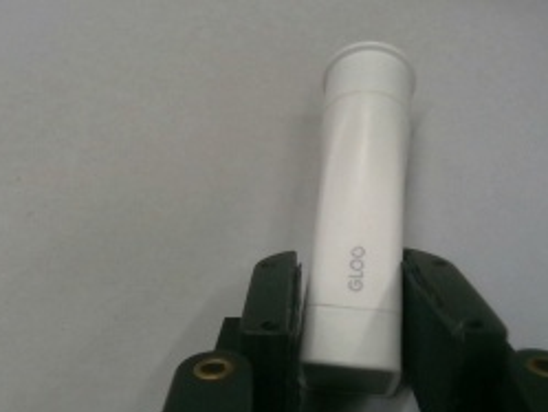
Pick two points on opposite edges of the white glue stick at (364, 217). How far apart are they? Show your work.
Actual span ≈ 1.7 cm
Edges: (317, 215), (402, 219)
Span in pixels = √((402 − 317)² + (219 − 215)²) = 85 px
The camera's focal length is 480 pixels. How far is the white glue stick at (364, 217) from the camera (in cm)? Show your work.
Depth = focal length × actual span / span in pixels = 480 × 1.7 / 85 = 9.6 cm
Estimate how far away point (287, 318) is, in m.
0.076
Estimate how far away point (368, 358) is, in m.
0.081
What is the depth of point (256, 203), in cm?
13.2
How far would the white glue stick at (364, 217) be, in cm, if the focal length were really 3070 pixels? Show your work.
Depth = focal length × actual span / span in pixels = 3070 × 1.7 / 85 = 61.4 cm
